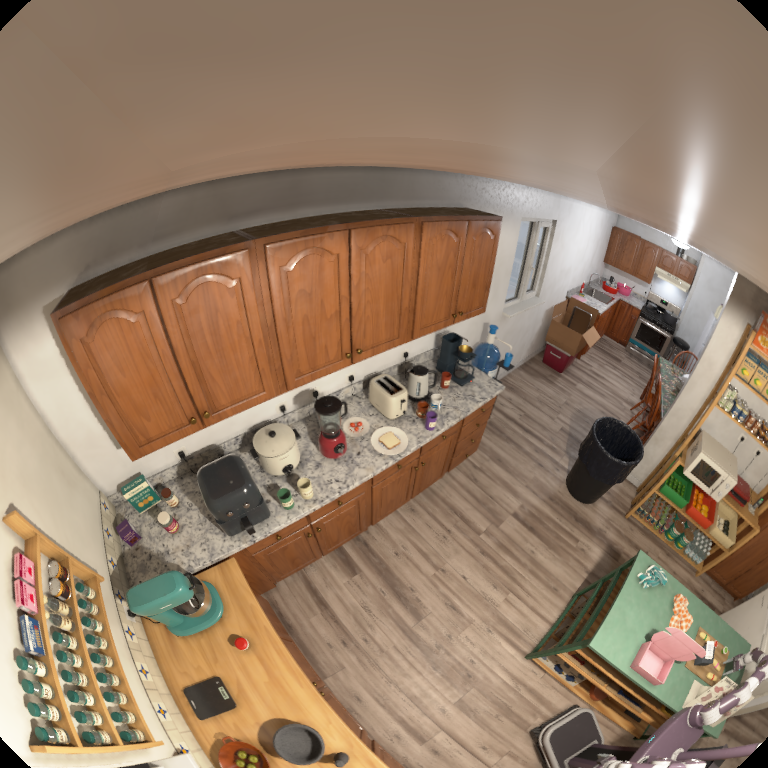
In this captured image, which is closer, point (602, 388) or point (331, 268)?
point (331, 268)

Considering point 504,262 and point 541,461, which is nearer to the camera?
point 504,262

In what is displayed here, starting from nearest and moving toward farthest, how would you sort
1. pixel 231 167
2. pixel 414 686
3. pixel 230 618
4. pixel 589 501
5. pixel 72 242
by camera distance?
pixel 231 167, pixel 72 242, pixel 230 618, pixel 414 686, pixel 589 501

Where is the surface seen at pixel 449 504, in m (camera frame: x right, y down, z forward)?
(0.567, 1.042, 2.546)

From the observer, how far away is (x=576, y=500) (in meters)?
2.509

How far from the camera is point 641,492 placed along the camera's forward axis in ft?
7.466

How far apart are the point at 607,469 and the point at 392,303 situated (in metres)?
2.205

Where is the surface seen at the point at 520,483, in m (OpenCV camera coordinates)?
(1.300, 0.948, 2.702)

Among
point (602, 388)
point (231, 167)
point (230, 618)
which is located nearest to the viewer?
point (231, 167)

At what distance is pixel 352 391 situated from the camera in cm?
222.0

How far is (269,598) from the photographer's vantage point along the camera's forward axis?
182.2 centimetres

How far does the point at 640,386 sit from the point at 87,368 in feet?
20.255

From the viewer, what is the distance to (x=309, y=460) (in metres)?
1.777

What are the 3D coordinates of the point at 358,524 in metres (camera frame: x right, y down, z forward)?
(-0.182, 1.005, 2.093)

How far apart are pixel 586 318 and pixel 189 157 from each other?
497.7 cm

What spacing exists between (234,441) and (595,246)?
5.811 meters

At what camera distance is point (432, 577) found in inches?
80.02

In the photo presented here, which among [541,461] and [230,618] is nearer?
[230,618]

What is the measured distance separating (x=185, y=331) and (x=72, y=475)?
1094 millimetres

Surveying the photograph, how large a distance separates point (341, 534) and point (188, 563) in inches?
42.18

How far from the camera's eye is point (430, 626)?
1728 millimetres

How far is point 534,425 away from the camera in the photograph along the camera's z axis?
10.846 ft

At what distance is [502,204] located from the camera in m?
2.183
